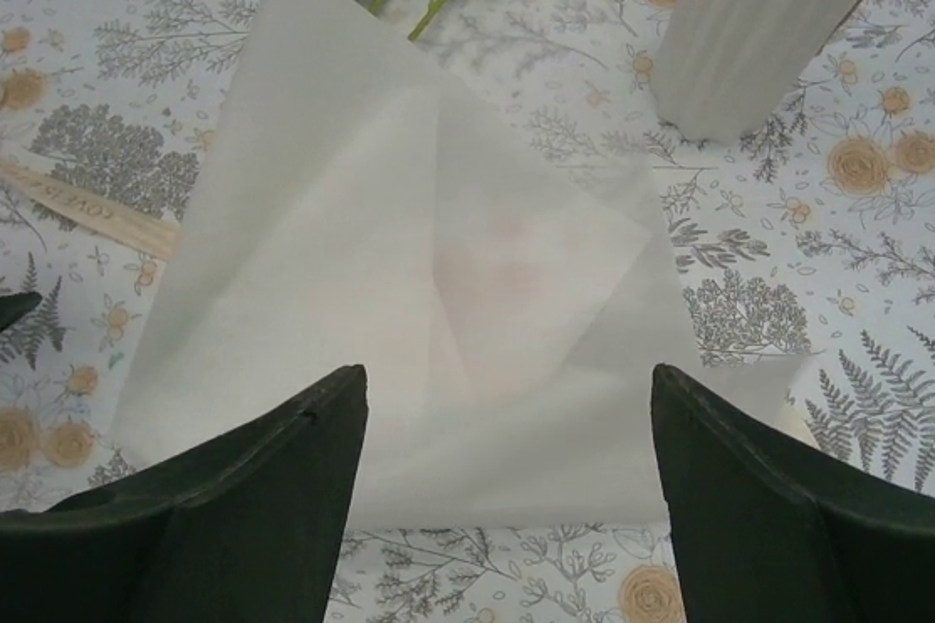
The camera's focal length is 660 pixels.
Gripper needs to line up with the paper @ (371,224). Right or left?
Left.
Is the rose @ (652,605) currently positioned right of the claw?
Yes.
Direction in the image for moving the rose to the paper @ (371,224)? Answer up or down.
Up.
